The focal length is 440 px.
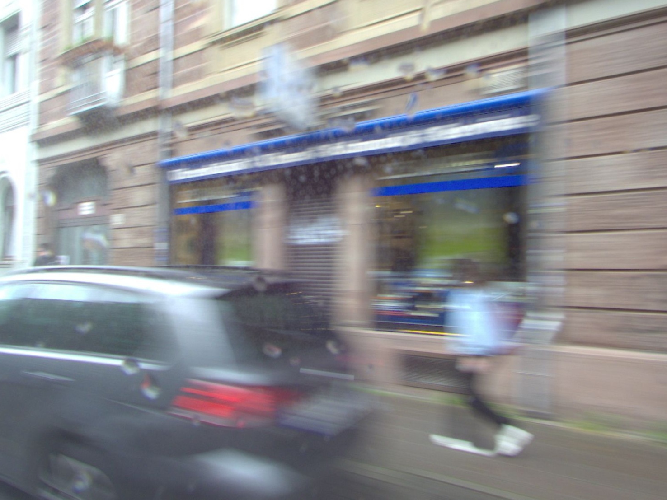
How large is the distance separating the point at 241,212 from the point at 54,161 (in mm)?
4732

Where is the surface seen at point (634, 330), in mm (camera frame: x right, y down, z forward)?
(2688, 702, 4140)

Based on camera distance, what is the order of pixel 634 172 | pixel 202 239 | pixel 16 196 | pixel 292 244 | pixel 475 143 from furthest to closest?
pixel 16 196 → pixel 202 239 → pixel 292 244 → pixel 475 143 → pixel 634 172

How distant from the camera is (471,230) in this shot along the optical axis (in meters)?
5.70

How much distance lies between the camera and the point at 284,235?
21.1 feet

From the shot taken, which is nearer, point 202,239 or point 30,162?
point 202,239

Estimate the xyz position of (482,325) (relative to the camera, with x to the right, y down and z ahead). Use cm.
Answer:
(113, 55, 344)

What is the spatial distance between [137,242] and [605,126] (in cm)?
688

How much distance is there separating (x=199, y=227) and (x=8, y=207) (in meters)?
6.39

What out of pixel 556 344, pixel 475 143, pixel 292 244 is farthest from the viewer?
pixel 292 244

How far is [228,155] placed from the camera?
6644 mm

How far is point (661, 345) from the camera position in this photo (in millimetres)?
4065

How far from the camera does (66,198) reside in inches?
380

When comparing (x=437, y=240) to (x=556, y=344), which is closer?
(x=556, y=344)

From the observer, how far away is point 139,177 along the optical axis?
7644 millimetres

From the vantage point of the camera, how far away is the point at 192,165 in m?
6.99

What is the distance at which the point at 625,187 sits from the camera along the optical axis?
14.0 ft

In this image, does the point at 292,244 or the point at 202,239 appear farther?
the point at 202,239

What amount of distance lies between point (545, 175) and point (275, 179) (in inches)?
137

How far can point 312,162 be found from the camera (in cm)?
589

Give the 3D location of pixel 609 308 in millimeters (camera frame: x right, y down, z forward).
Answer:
(2538, 520, 4256)

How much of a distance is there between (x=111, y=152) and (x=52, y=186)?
7.45 feet

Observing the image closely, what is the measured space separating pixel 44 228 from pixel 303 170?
6380mm
